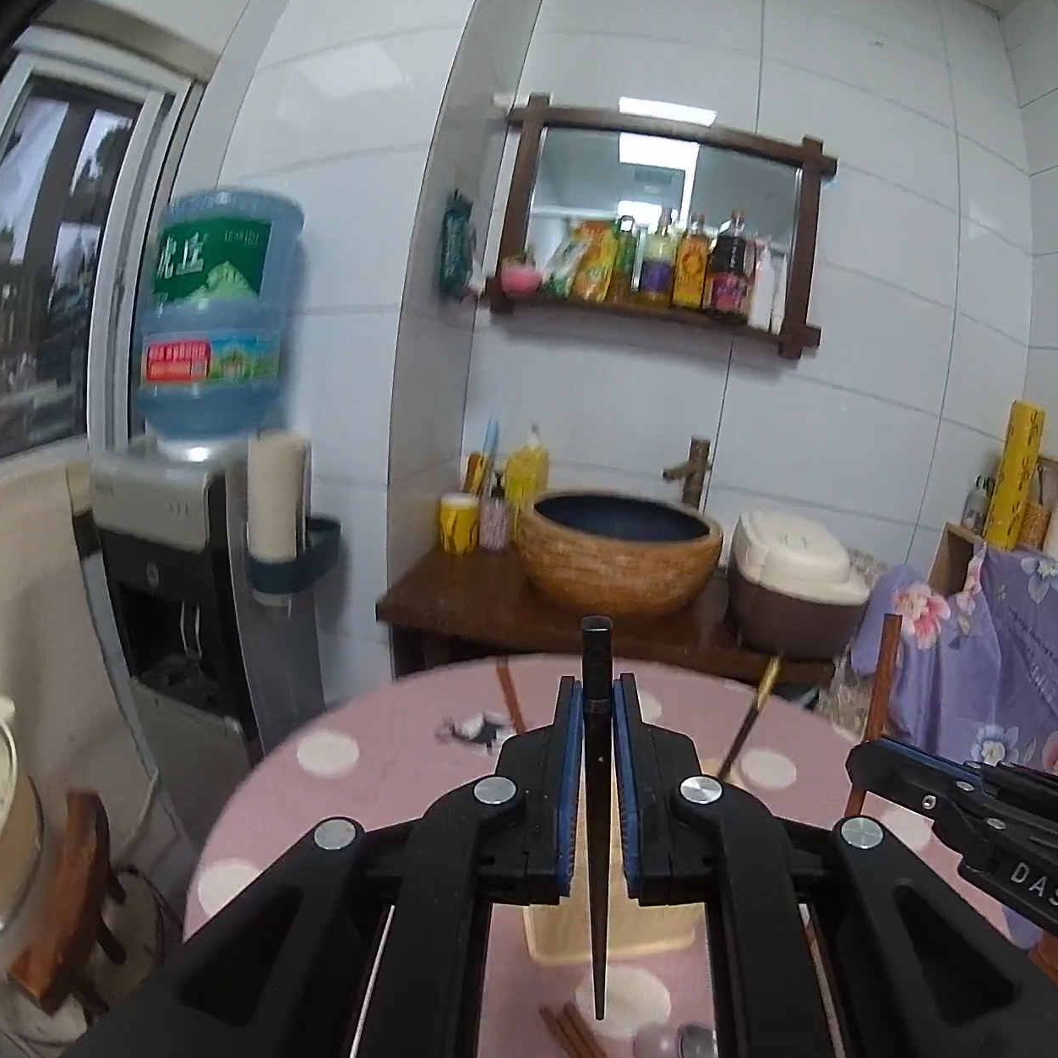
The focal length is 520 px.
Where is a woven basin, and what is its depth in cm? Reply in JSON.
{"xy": [613, 553], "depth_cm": 80.5}
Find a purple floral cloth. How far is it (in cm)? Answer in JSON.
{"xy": [1021, 668], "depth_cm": 79.8}
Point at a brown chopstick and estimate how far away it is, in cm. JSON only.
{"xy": [504, 672], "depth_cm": 67.1}
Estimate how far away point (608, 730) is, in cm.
11.3
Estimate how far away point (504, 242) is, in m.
1.01
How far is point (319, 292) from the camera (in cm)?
70.8
